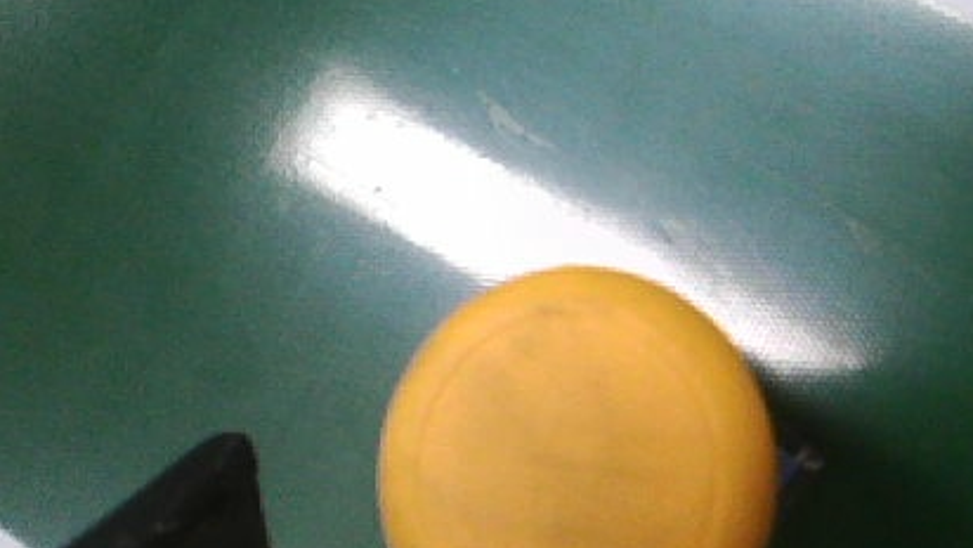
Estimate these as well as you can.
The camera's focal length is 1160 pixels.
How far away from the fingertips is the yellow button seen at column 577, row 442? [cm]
1.2 cm

